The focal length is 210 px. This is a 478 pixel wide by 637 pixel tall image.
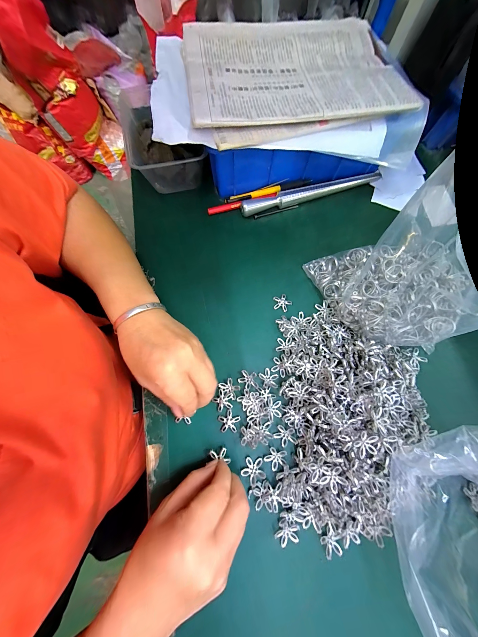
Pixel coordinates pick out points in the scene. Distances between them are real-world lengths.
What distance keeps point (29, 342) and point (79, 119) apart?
5.263 ft

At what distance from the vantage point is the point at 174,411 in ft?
0.70

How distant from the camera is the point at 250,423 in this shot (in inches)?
9.46

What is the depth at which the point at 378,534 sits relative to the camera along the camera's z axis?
0.21 m

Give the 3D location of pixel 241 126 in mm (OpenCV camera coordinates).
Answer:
(3, -223, 240)

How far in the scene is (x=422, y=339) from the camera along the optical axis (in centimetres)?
23.0

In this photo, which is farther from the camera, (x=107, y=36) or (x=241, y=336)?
(x=107, y=36)

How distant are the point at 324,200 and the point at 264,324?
0.761ft

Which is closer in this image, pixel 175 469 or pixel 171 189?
pixel 175 469

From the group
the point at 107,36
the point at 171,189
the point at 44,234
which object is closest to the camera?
the point at 44,234

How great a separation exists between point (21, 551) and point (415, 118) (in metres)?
0.57

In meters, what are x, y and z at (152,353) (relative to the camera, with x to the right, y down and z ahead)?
(-0.077, 0.031, 0.183)

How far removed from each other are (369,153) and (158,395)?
15.26 inches

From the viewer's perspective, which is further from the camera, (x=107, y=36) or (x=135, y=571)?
(x=107, y=36)

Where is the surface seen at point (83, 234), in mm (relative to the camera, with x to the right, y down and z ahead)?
(-162, -87, 215)

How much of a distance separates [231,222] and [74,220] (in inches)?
7.68

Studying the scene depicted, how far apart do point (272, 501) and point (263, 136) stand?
0.41 metres

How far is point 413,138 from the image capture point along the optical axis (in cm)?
27.4

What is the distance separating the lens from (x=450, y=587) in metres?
0.18

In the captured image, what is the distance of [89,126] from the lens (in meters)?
1.13

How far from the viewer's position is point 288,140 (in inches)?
9.66

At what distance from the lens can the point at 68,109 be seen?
3.516 ft

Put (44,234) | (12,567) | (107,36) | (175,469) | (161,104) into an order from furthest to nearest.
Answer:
(107,36) > (161,104) > (175,469) > (44,234) > (12,567)
